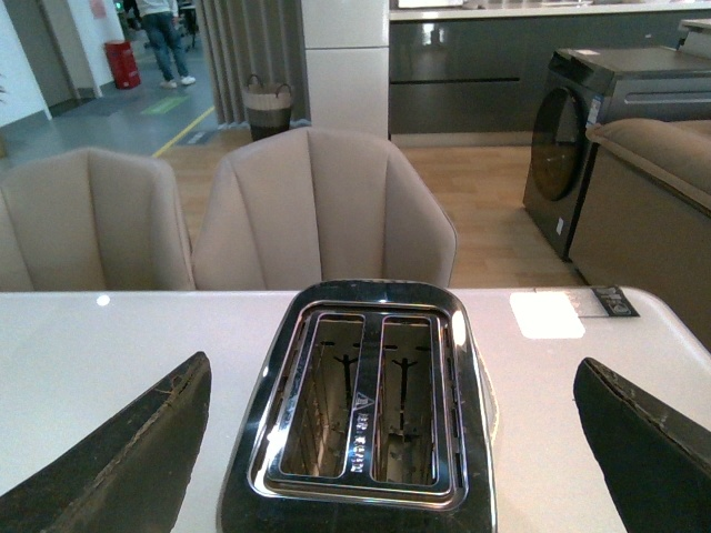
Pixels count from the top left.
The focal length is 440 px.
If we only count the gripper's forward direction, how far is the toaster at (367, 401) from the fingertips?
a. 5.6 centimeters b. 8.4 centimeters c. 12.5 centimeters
c.
